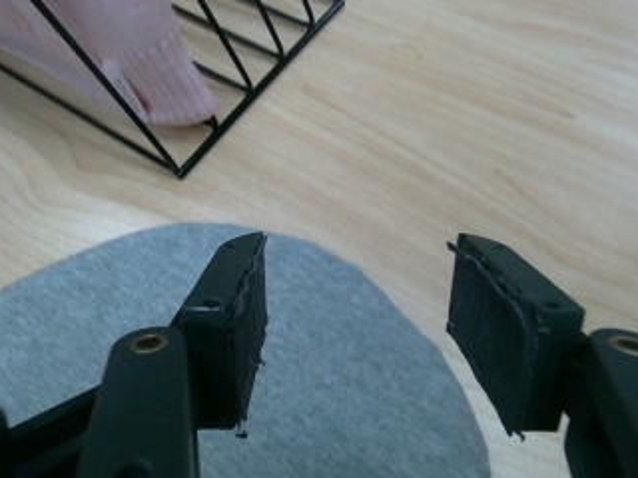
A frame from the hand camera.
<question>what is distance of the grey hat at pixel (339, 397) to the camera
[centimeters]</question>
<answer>17.2</answer>
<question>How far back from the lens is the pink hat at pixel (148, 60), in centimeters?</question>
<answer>19.7</answer>
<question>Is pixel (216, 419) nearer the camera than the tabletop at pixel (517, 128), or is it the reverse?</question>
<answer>pixel (216, 419)</answer>
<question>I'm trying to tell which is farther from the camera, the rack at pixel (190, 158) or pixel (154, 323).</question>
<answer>rack at pixel (190, 158)</answer>
